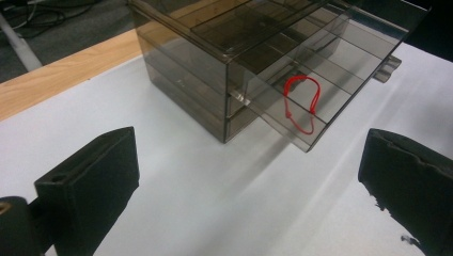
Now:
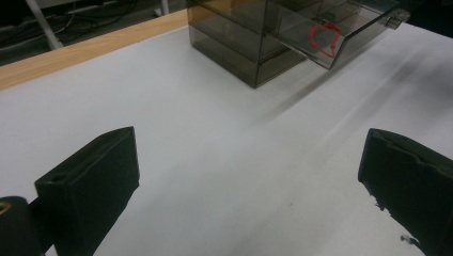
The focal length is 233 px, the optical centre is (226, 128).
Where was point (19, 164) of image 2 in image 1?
out of view
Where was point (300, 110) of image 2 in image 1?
[277, 171]
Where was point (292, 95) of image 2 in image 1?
[267, 149]
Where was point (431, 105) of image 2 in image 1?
hidden
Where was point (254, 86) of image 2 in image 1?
[224, 141]
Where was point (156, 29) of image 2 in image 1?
[114, 53]
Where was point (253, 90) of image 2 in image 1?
[222, 144]
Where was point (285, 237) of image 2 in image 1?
out of view
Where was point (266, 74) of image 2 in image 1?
[237, 125]
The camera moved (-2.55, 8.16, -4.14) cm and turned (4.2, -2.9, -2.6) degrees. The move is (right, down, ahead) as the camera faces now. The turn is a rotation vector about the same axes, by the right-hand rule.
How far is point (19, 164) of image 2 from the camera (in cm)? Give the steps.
Match in image 1: out of view, so can't triangulate
Depth by eye ≈ 20.7 cm
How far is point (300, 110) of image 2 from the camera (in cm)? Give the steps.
Match in image 1: (277, 171)
Lens distortion: small
Corrected for the turn = (277, 171) rotated by (-4.2, 2.9, 2.6) degrees = (288, 192)
Shift in y = 192 - 110 = 82 px
Pixels from centre = 192 - 128 = 64 px
Depth = (focal length × move down - pixels from centre × move ahead) / shift = (233 × 8.16 - 64 × (-4.14)) / 82 = (1901.28 - (-264.96)) / 82 = 2166.24 / 82 = 26.4 cm
